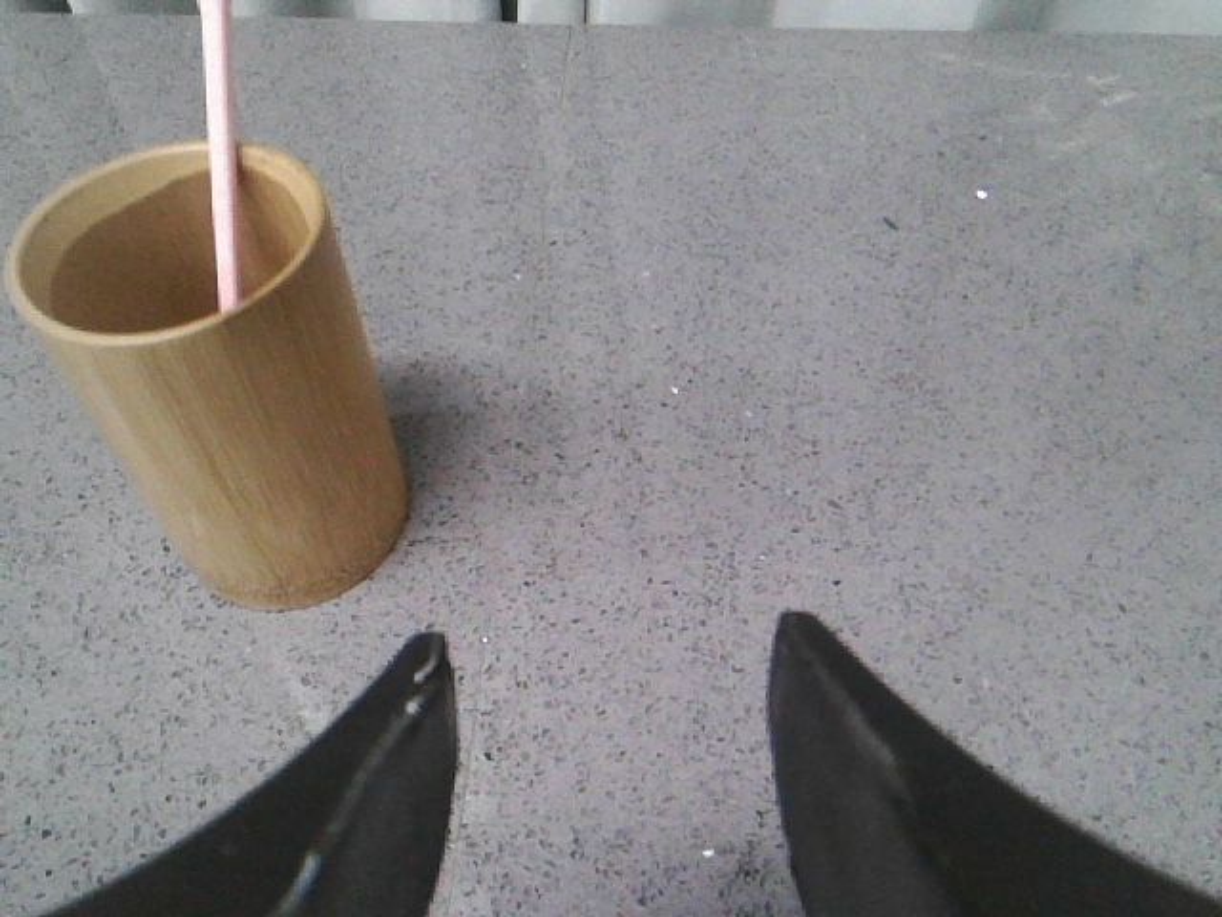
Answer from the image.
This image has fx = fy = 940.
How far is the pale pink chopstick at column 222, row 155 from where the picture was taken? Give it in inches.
About 10.5 in

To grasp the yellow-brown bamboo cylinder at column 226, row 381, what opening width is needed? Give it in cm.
About 7.6 cm

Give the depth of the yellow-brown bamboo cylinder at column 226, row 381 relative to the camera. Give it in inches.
About 9.3 in

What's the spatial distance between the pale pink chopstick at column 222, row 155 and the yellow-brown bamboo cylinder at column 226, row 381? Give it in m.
About 0.073 m

